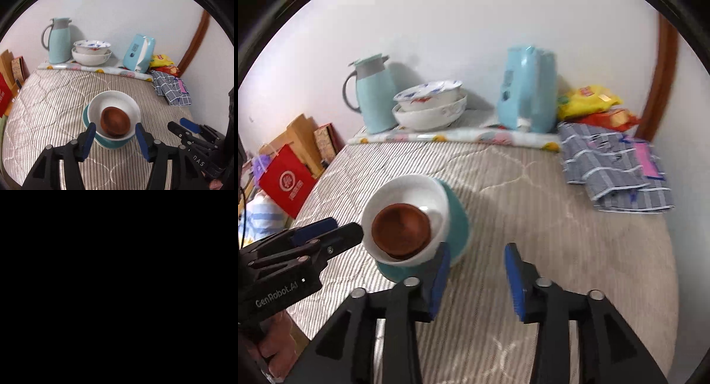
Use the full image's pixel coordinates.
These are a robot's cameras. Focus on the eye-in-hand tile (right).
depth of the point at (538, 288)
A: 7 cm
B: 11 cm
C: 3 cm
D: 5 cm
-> A
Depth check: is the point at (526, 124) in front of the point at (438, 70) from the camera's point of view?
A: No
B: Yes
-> B
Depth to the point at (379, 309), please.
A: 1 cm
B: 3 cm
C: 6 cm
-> C
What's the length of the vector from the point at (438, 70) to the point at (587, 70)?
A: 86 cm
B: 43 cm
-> B
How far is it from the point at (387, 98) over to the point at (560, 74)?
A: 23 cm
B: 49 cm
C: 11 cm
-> B
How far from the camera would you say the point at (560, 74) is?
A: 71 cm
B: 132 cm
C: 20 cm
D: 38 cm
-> D
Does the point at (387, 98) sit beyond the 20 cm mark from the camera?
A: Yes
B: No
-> A
